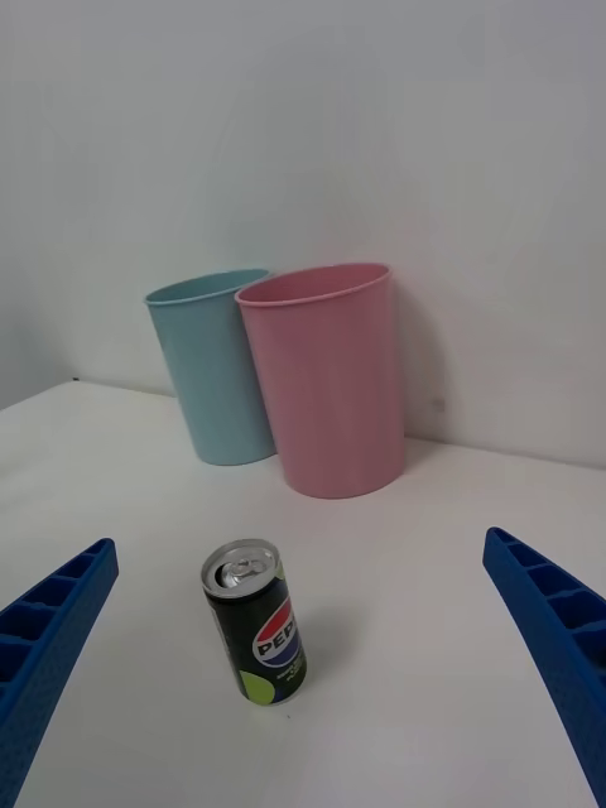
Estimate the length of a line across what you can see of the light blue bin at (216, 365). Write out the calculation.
Real span ≈ 26.3 cm
Edges: (206, 275), (213, 465)
Span in the image = √((213 - 206)² + (465 - 275)²) = 190 px
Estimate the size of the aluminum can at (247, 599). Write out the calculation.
Real span ≈ 11.4 cm
Edges: (233, 541), (274, 703)
Span in the image = √((274 - 233)² + (703 - 541)²) = 167 px
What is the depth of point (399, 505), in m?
0.510
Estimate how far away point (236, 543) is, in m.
0.339
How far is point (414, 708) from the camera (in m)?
0.316
